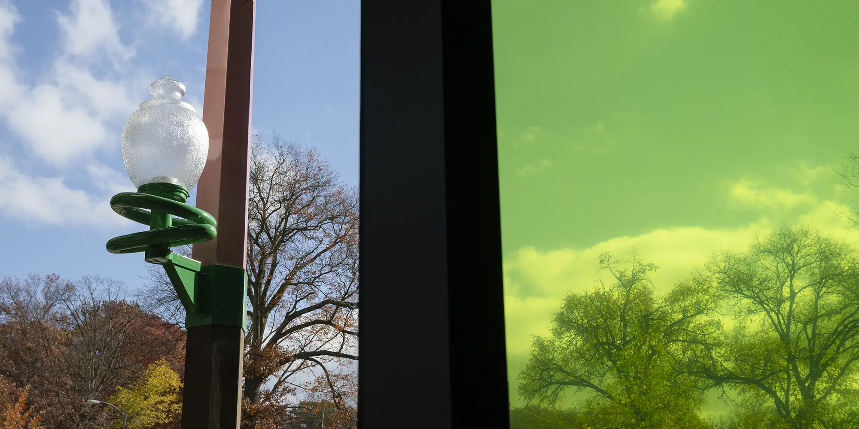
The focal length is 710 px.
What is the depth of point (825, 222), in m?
2.884
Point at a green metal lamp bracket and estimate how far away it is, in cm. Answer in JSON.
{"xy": [181, 270], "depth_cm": 282.7}
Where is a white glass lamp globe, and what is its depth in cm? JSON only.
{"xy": [165, 139], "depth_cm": 281.8}
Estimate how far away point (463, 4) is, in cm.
128.3
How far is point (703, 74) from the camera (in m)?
3.105
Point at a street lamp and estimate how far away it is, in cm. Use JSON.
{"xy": [165, 187], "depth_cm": 278.8}
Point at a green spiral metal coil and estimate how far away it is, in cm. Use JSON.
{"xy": [159, 221], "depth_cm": 271.1}
